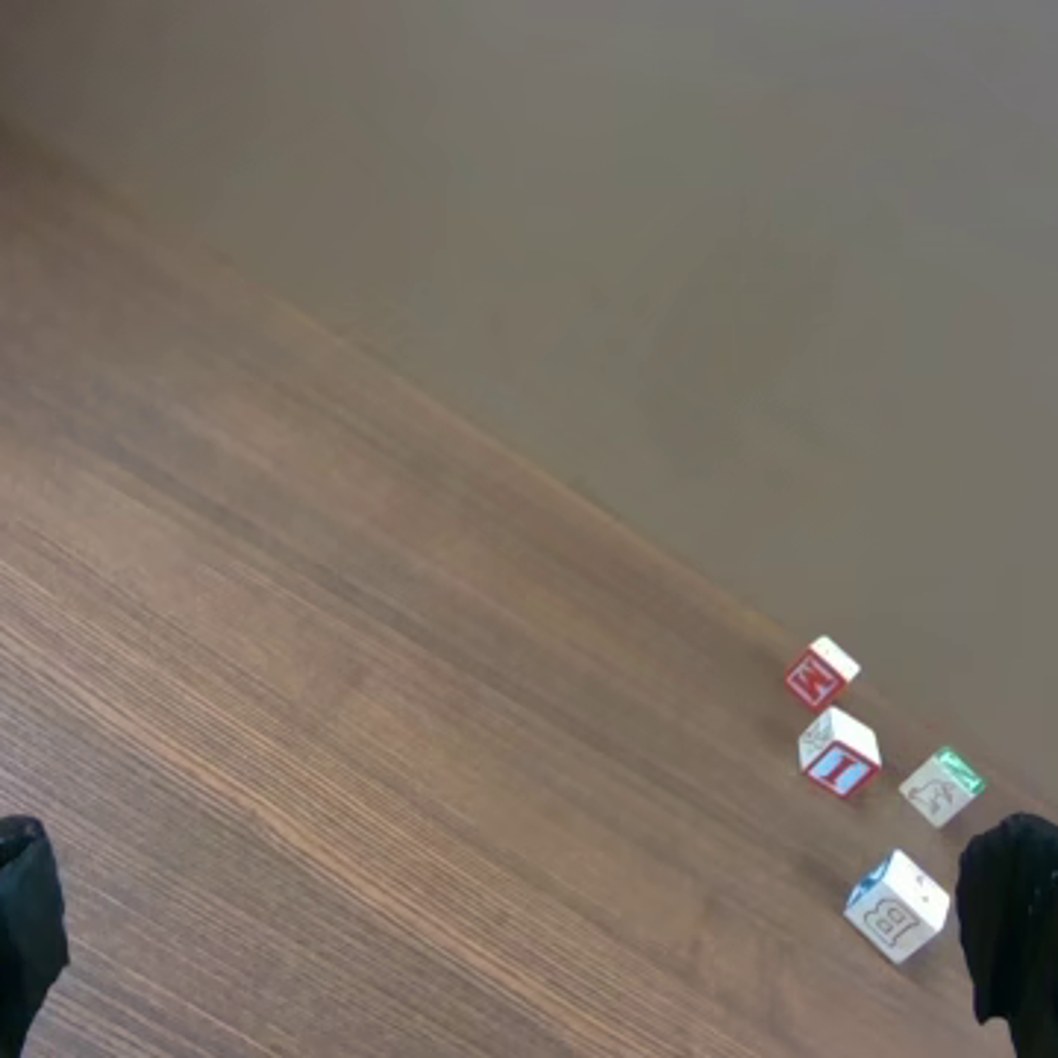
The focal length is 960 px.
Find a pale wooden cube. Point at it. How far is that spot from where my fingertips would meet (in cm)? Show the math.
Where the fingertips would meet: at (520, 869), depth ~ 9.5 cm
Pale wooden cube: at (900, 900), depth ~ 40.4 cm
Forward = object depth - fingertip depth = 40.4 - 9.5 = 30.9 cm
Right of the fingertips ~ 15.9 cm
Down from the fingertips ~ 12.3 cm
Straight-line distance = sqrt(forward**2 + right**2 + down**2) = sqrt(30.9**2 + 15.9**2 + 12.3**2) = 36.9 cm
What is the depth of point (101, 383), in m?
0.441
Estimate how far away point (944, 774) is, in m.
0.529
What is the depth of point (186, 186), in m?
0.623
